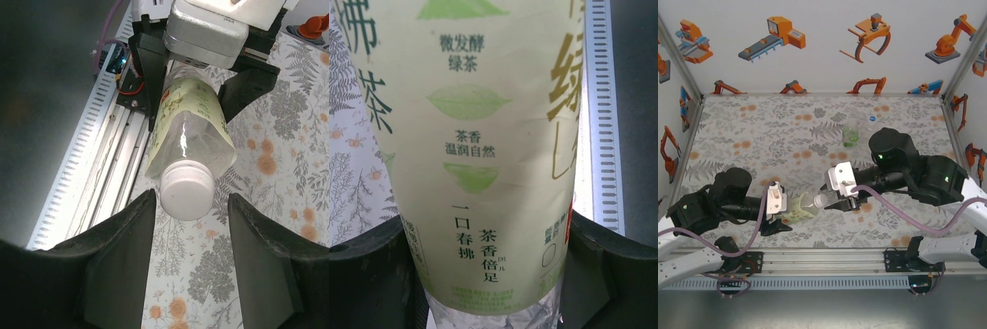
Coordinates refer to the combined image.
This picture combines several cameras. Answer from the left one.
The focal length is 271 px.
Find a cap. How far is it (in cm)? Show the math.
Location: (187, 194)
Edges: (187, 160), (187, 220)
Apparent span = 220 - 160 = 60 px
Actual span ≈ 3.3 cm
Distance from the camera = focal length * actual span / apparent span = 271 * 3.3 / 60 = 14.9 cm
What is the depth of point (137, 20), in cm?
41.7
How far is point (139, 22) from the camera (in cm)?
41.6
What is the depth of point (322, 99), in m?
0.68
